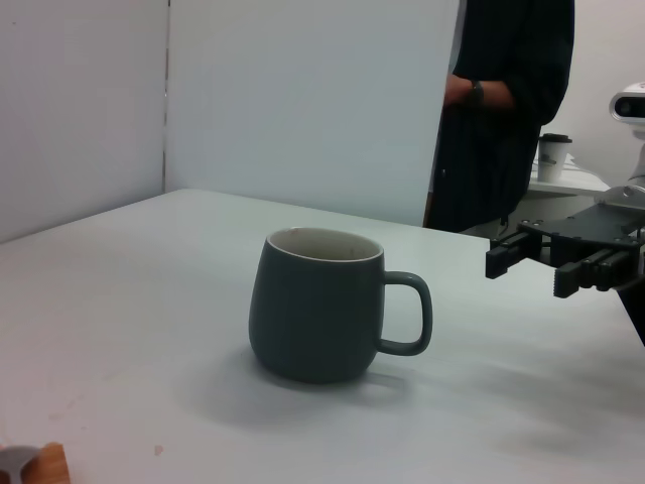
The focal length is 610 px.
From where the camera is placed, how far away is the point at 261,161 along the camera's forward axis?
3.013 feet

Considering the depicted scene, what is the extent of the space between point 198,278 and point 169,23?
0.472m

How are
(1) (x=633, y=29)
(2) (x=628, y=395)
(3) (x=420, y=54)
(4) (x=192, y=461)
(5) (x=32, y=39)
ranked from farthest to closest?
(1) (x=633, y=29) → (3) (x=420, y=54) → (5) (x=32, y=39) → (2) (x=628, y=395) → (4) (x=192, y=461)

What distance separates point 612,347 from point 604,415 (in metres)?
0.130

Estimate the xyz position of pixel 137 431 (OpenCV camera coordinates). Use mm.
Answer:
(-98, 103, 342)

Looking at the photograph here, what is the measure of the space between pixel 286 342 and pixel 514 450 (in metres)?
0.151

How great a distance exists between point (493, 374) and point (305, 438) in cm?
16.8

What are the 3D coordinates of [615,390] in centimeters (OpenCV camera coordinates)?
(21.5, 10.5, 44.5)

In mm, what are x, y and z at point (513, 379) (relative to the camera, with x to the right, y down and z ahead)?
(142, 97, 445)

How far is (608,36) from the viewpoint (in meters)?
1.830

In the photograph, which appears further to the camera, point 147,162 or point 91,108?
point 147,162

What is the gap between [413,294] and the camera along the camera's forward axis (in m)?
0.595

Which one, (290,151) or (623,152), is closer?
(290,151)

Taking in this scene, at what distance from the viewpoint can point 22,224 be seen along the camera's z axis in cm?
65.9

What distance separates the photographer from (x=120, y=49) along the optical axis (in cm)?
77.2

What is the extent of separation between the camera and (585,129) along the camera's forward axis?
191.7 centimetres

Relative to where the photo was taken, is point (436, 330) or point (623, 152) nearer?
point (436, 330)

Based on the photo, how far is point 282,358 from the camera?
0.407 meters

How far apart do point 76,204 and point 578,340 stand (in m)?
0.570

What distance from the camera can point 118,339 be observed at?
446 mm

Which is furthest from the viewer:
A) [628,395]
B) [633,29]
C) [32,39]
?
[633,29]

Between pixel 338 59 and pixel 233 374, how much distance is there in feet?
1.830

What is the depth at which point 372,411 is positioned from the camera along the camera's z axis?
0.384 metres
